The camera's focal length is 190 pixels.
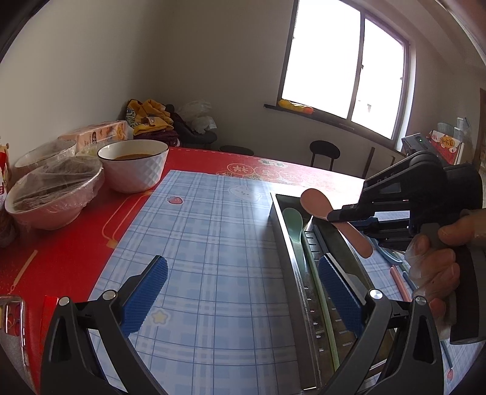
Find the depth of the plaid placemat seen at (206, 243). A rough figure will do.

23 centimeters

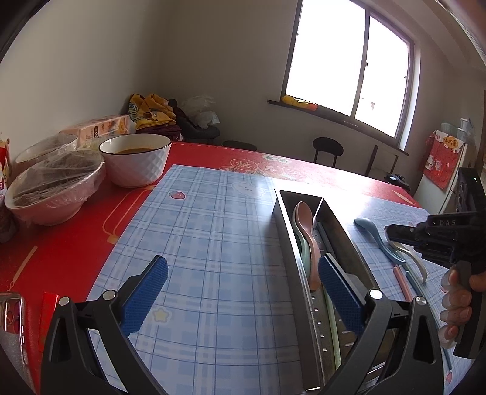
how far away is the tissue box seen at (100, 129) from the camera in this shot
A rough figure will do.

43 centimeters

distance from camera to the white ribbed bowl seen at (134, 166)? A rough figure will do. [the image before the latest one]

26 centimeters

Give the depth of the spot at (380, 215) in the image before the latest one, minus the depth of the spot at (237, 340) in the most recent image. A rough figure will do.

27 centimeters

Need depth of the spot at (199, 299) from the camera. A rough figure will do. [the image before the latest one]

16 centimeters

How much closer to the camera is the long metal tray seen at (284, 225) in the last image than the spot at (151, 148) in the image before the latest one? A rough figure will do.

13 centimeters

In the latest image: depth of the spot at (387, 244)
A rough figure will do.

28 centimeters

